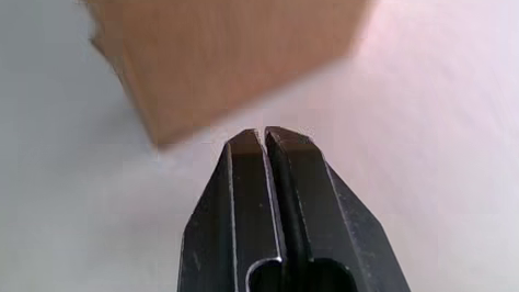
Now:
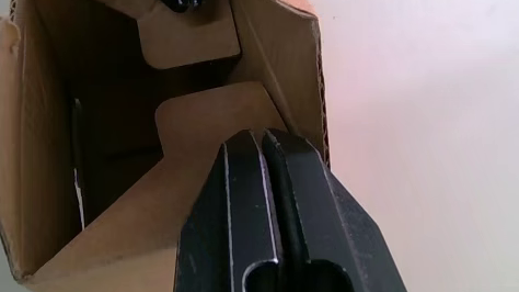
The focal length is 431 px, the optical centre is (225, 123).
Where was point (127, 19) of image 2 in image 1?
out of view
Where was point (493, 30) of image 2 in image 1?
out of view
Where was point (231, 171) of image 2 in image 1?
on the gripper
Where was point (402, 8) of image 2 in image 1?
out of view
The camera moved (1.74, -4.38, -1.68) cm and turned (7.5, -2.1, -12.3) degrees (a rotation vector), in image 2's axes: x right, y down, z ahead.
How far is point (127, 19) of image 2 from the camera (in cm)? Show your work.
Match in image 1: out of view, so can't triangulate
Depth ≈ 15.2 cm
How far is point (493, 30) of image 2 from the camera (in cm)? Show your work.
Match in image 1: out of view, so can't triangulate
Depth ≈ 21.7 cm
